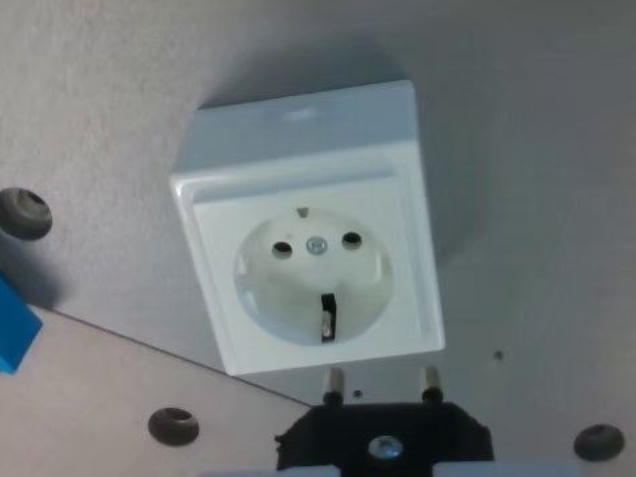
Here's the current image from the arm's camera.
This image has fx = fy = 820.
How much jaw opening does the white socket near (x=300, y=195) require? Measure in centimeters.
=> Around 5.8 cm
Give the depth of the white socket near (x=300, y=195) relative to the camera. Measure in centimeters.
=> Around 19.3 cm
